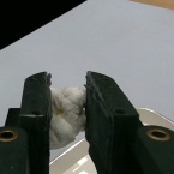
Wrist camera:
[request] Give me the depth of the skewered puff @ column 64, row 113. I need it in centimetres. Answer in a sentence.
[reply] The camera is separated from the skewered puff @ column 64, row 113 by 10.1 centimetres.
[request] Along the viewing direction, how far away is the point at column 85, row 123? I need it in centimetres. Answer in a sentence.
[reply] The point at column 85, row 123 lies at roughly 10.4 centimetres from the camera.
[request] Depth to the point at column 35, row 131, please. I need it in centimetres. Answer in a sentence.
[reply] In camera coordinates, the point at column 35, row 131 has a depth of 7.4 centimetres.
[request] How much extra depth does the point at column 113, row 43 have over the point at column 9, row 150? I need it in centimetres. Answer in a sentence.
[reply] The offset in depth of the point at column 113, row 43 relative to the point at column 9, row 150 is 38.6 centimetres.
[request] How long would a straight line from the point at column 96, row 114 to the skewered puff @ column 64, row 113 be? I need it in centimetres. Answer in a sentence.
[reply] The actual distance between the point at column 96, row 114 and the skewered puff @ column 64, row 113 is close to 1.6 centimetres.
